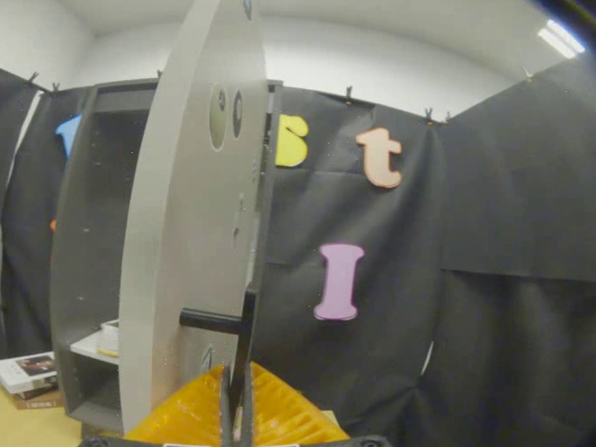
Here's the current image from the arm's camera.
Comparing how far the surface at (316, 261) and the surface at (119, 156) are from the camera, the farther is the surface at (316, 261).
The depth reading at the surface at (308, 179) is 1057 mm.
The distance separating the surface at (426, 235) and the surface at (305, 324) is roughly 594 mm.
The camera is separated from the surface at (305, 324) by 991 mm.
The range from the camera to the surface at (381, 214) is 1057 mm.
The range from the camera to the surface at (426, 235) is 1059 mm.
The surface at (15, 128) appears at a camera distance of 737 mm.
